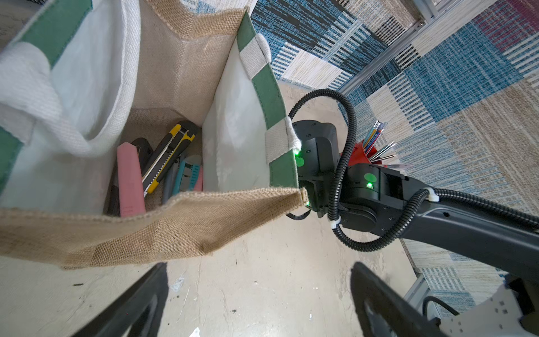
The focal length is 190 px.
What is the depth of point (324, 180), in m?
0.255
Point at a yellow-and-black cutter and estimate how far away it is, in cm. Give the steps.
Position in the image: (178, 138)
Edge pixels: (143, 184), (191, 122)
Size in the image = √((191 - 143)² + (184 - 122)²) = 78 px
True size ≈ 13.3 cm
Depth = focal length × true size / size in the image = 190 × 13.3 / 78 = 32.4 cm
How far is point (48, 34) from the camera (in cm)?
10.9
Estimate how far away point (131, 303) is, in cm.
7.4
